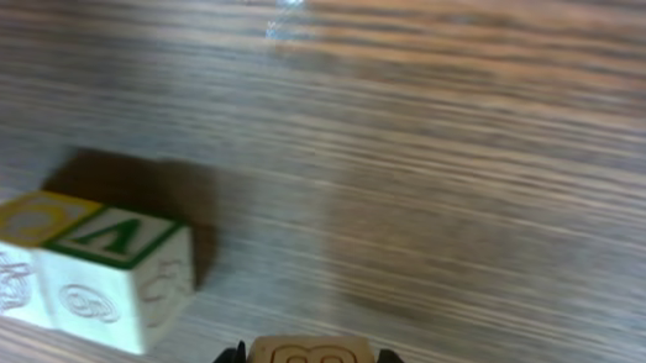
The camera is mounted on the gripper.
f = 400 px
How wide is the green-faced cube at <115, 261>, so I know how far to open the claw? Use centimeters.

4.4 cm

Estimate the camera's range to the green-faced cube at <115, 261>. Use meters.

0.104 m

